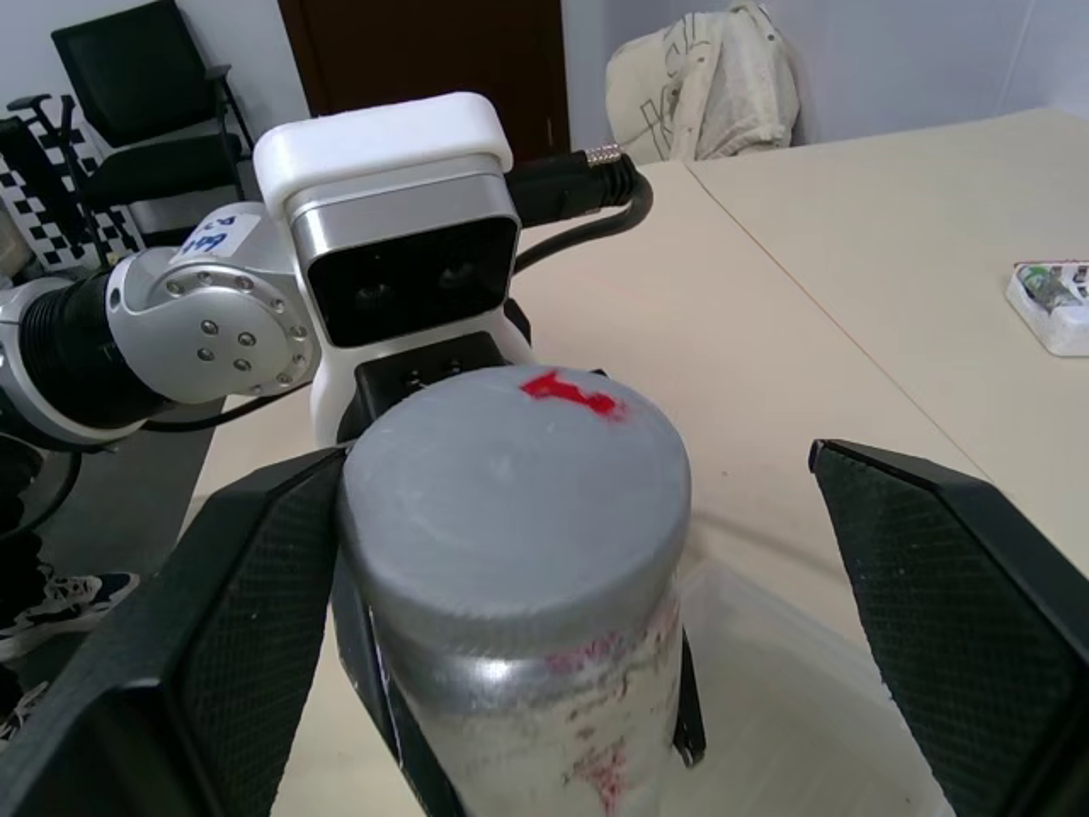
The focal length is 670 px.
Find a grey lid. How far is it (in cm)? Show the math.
Pixel: (516, 501)
Opposite edges: (341, 510), (688, 510)
Size in the image = 688 - 341 = 347 px
Physical size ~ 4.5 cm
Depth = focal length * physical size / size in the image = 670 * 4.5 / 347 = 8.7 cm
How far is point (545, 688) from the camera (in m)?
0.079
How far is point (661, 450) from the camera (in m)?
0.090
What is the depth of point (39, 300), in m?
0.234
